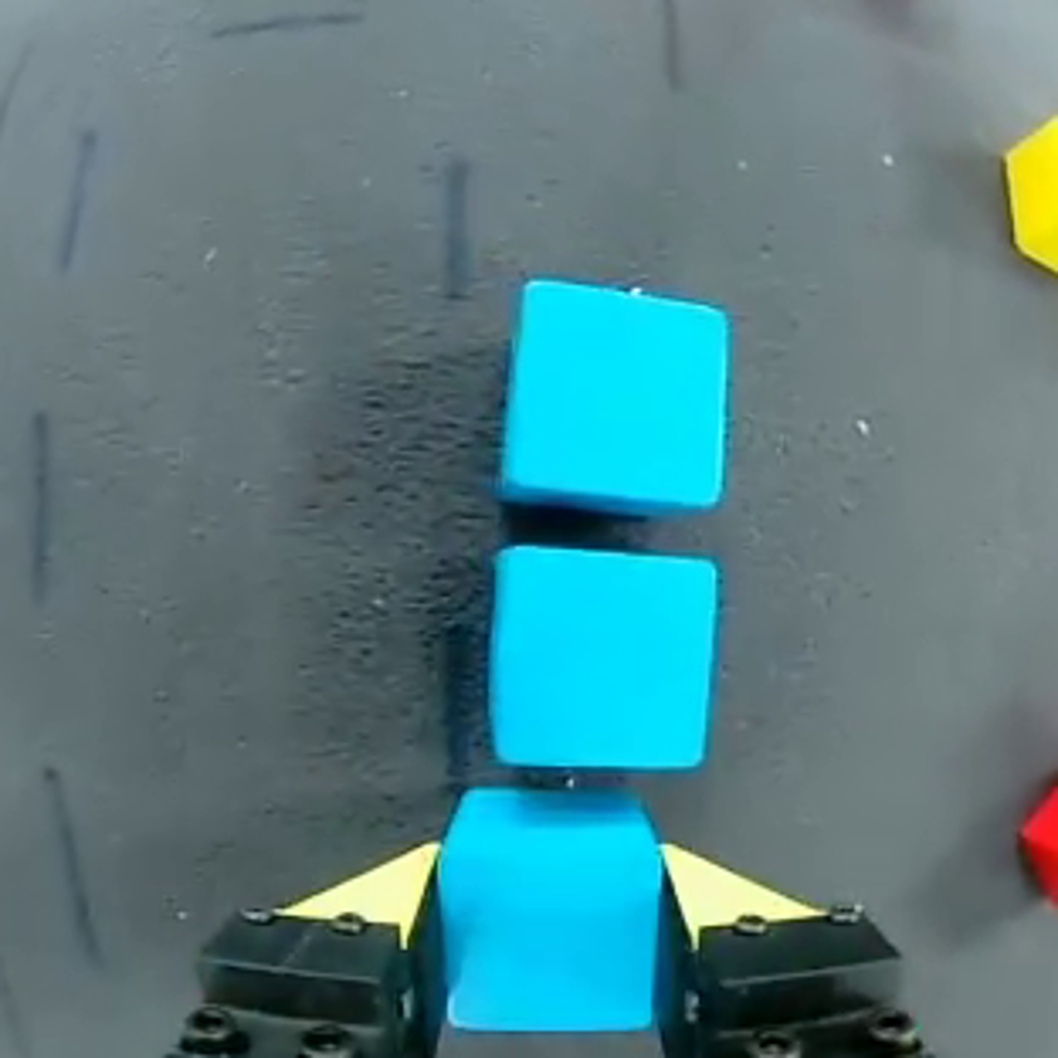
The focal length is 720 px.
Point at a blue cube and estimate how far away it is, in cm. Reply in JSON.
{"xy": [618, 381], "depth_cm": 9.6}
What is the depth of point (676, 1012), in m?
0.076
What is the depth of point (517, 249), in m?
0.124
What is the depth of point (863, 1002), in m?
0.063
